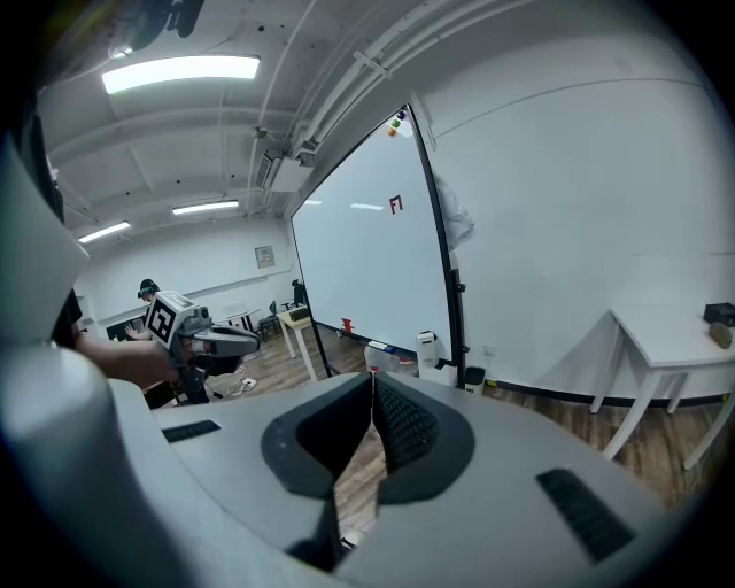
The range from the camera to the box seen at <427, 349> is 0.55 m.
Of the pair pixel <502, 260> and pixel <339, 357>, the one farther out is pixel <339, 357>.
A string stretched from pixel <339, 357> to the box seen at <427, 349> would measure 2.19 m.
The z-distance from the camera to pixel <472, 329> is 1.31 m.
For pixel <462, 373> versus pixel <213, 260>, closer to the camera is pixel <462, 373>.
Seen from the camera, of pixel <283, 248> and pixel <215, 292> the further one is pixel <283, 248>.
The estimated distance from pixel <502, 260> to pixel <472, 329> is 0.61 m.
